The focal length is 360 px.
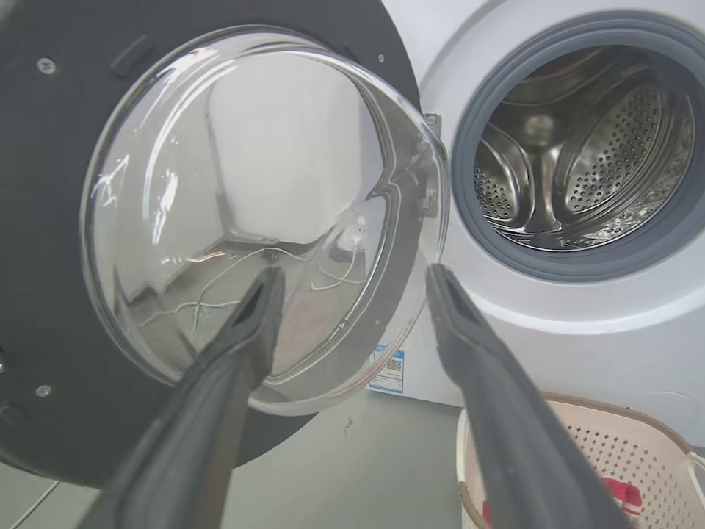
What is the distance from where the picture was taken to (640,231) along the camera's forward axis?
48.1cm

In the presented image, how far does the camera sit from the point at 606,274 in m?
0.503

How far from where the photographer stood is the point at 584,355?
55.3 cm

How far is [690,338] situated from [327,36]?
619mm

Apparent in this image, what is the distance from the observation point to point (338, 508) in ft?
1.884

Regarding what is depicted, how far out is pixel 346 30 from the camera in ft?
0.990

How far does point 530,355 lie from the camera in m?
0.581

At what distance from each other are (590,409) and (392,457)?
33.3cm

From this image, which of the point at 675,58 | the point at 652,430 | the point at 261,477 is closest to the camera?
the point at 675,58

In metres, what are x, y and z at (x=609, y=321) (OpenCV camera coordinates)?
(0.388, 0.086, 0.528)

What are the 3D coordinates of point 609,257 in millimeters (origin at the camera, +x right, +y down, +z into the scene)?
(367, -10, 499)

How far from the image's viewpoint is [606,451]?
53.8 cm

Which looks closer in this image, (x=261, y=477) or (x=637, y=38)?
(x=637, y=38)

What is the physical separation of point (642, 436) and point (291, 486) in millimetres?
547

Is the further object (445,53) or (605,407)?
(605,407)

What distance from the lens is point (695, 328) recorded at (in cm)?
48.0

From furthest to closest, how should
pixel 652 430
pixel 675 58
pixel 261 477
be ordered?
1. pixel 261 477
2. pixel 652 430
3. pixel 675 58

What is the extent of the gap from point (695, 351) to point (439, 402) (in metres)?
0.412

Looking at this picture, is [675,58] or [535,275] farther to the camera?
[535,275]

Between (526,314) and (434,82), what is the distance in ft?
1.233

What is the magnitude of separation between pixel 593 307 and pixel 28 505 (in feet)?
3.172

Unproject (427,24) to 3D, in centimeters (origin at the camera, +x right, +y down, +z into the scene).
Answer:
(8.9, -28.5, 41.3)

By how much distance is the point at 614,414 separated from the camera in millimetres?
517
